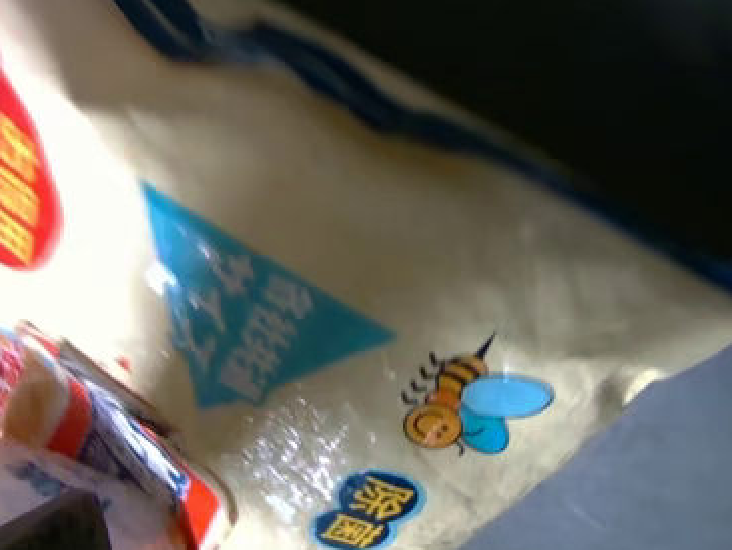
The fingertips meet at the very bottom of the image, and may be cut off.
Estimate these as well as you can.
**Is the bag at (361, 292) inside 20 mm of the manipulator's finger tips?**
no

